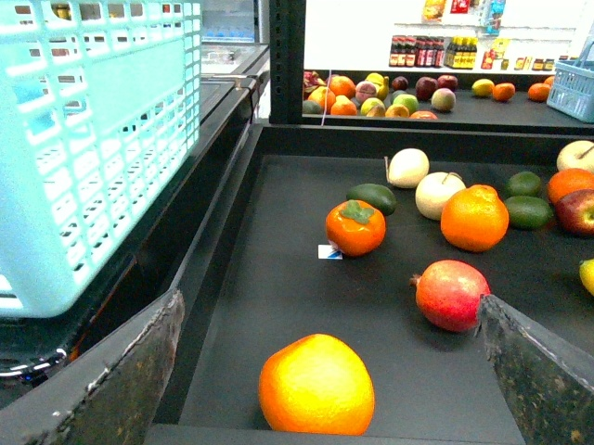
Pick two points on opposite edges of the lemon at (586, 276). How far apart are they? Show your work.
Actual span ~ 4.2 cm
Opposite edges: (586, 260), (586, 289)
Span in the image = 289 - 260 = 29 px
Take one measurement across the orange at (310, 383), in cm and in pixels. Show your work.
Actual span ~ 9.7 cm
Opposite edges: (259, 381), (373, 386)
Span in the image = sqrt((373 - 259)**2 + (386 - 381)**2) = 114 px
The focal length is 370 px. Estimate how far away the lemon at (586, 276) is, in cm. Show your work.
Depth = focal length * actual span / span in the image = 370 * 4.2 / 29 = 53.6 cm
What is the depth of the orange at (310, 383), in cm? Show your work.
Depth = focal length * actual span / span in the image = 370 * 9.7 / 114 = 31.5 cm
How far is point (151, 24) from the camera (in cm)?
31.0
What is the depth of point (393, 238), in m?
0.63
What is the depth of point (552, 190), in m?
0.67
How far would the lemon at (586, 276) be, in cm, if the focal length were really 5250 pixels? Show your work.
Depth = focal length * actual span / span in the image = 5250 * 4.2 / 29 = 760.3 cm
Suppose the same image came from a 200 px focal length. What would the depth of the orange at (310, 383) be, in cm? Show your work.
Depth = focal length * actual span / span in the image = 200 * 9.7 / 114 = 17.0 cm
